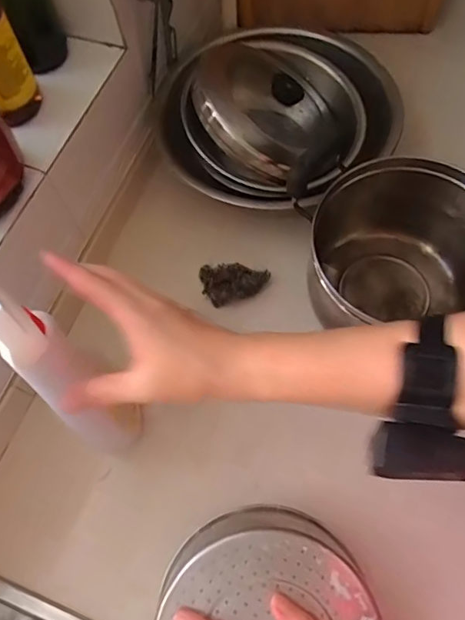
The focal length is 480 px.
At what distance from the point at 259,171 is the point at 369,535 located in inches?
16.56

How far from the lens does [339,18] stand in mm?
864

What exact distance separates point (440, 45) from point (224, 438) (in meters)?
0.790

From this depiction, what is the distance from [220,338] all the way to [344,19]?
0.777 m

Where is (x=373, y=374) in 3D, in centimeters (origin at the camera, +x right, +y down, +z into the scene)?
(9.2, 4.2, 31.5)

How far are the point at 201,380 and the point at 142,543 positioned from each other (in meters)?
0.290

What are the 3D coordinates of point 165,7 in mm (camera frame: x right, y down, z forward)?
(-83, -373, 602)

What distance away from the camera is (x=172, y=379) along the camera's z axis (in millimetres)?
327

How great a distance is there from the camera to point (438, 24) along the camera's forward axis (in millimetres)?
846

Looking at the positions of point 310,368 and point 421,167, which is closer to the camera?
point 310,368

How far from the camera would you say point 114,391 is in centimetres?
32.8

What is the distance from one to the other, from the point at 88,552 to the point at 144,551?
6.0cm

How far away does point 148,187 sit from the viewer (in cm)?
59.1

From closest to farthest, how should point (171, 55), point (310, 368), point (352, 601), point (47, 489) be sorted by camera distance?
point (310, 368)
point (352, 601)
point (47, 489)
point (171, 55)

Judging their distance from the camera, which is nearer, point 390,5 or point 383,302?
point 383,302

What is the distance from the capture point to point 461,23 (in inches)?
32.88

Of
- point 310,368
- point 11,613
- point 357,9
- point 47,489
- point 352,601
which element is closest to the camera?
point 310,368

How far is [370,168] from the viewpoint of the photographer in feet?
1.735

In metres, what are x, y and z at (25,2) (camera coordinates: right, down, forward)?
(-0.214, -0.317, 0.505)

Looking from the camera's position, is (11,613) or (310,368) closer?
(310,368)

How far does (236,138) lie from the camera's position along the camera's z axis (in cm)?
53.5

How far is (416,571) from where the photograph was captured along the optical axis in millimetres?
496

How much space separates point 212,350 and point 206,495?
275 mm
